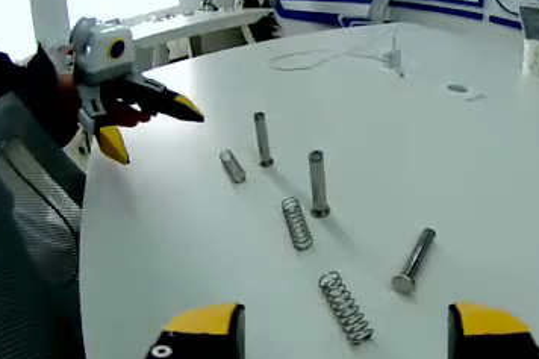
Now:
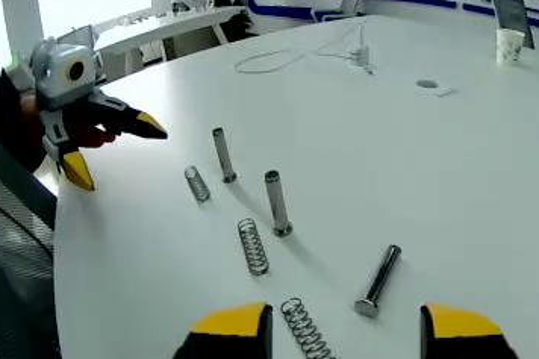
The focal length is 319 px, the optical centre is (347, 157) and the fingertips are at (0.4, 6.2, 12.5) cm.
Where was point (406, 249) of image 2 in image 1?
[438, 233]
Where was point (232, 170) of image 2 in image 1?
[269, 155]
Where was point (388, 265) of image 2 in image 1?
[423, 247]
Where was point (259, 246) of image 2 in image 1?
[303, 223]
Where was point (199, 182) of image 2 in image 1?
[234, 165]
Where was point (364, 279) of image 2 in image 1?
[400, 258]
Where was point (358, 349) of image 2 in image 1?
[393, 324]
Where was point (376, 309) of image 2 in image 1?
[413, 286]
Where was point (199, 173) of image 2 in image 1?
[234, 157]
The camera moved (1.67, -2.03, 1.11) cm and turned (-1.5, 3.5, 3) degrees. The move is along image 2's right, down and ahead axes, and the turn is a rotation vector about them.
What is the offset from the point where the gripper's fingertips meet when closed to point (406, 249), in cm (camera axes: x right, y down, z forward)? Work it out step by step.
Match in image 1: (438, 233)
Lens distortion: small
With the camera's turn undone = (438, 233) rotated by (1.5, -3.5, -3) degrees = (420, 219)
Shift in y = 219 - 249 = -30 px
Pixels from centre = 219 - 157 = 62 px
Depth = (focal length * move down - pixels from centre * move ahead) / shift = (319 * (-2.03) - 62 * 1.11) / (-30) = (-647.57 - 68.82) / (-30) = -716.39 / (-30) = 23.9 cm
Right of the camera ~ 4.6 cm
Down from the camera ~ 7.2 cm
Offset = (right, down, depth) - fingertips = (4.6, 7.2, 23.9) - (0.4, 6.2, 12.5) = (4.2, 1.0, 11.4) cm
Between the fingers? no
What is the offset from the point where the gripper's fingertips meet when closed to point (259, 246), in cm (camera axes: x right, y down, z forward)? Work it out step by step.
Match in image 1: (303, 223)
Lens distortion: too large to triangulate
Depth by eye ~ 24.0 cm
Right of the camera ~ -7.0 cm
Down from the camera ~ 7.0 cm
Offset = (right, down, depth) - fingertips = (-7.0, 7.0, 24.0) - (0.4, 6.2, 12.5) = (-7.4, 0.8, 11.5) cm
Between the fingers? no
